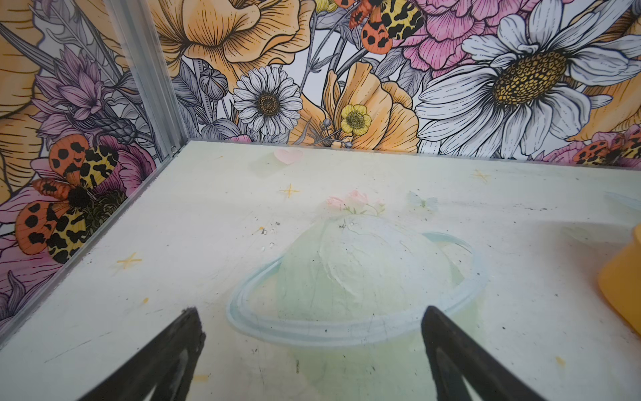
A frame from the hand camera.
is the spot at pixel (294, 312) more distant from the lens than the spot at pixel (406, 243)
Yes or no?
No

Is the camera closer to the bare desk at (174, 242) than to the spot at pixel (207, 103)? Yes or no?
Yes

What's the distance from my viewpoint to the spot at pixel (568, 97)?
40 cm

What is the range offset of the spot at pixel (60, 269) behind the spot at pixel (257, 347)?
9 cm

